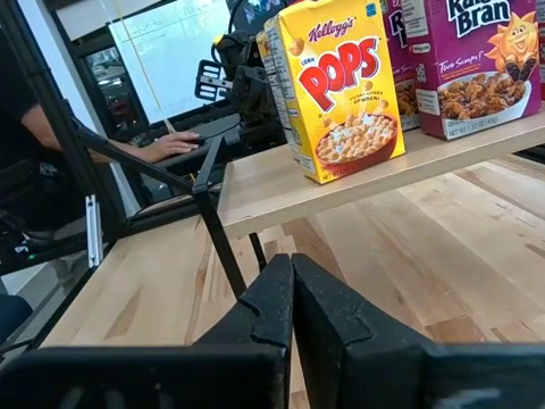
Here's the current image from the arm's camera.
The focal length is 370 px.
Which sits in front relative to the camera, pixel 136,166 or pixel 291,53?
Answer:
Pixel 291,53.
Which sits in front relative to the camera, pixel 114,282 or pixel 80,200?
Answer:
Pixel 114,282.
Which sits in front relative to the camera, pixel 76,65 or pixel 258,323?
Answer:
Pixel 258,323.
How much is the distance from pixel 114,282 to pixel 80,200?
Answer:
369 mm.
Pixel 149,295 is less than 400 mm from camera, true?
Answer:
No.
